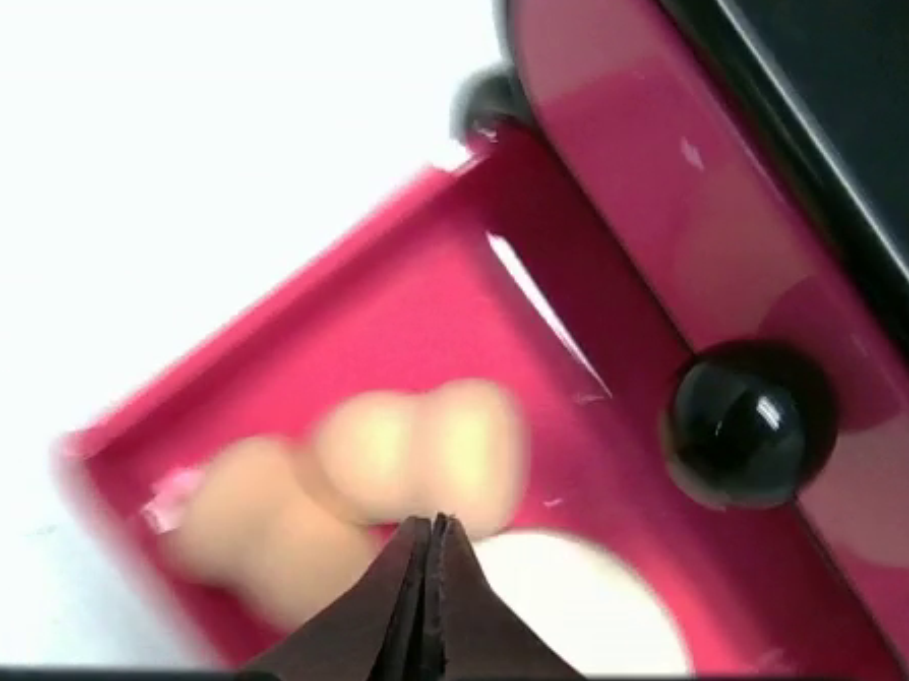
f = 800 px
The z-distance from the camera to the glossy black knob near x=753, y=407 is 14 centimeters.
The estimated width of the glossy black knob near x=753, y=407 is 3 centimeters.
